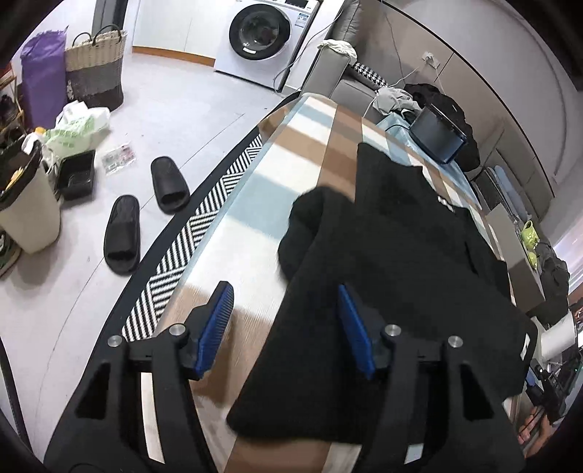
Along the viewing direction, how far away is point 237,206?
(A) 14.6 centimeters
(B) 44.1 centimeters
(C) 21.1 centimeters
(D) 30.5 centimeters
(C)

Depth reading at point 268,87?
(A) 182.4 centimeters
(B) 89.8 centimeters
(A)

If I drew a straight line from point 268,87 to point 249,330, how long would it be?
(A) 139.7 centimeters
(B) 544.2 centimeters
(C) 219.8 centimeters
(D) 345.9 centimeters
(C)

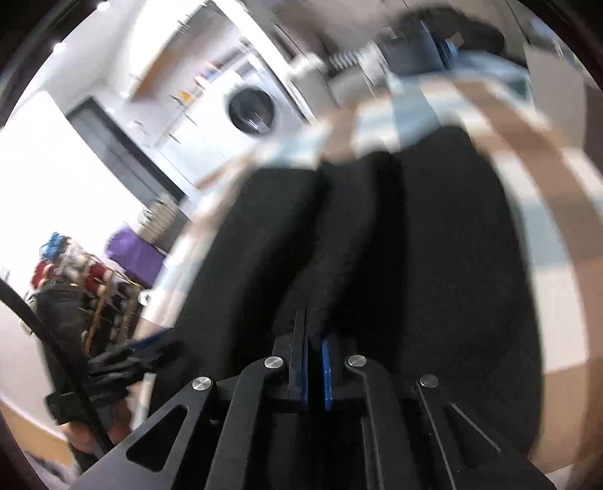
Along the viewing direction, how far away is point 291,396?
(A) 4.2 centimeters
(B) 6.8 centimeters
(B)

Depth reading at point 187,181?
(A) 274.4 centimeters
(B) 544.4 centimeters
(A)

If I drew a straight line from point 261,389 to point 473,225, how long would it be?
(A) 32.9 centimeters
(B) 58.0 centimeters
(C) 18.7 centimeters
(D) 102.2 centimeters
(C)

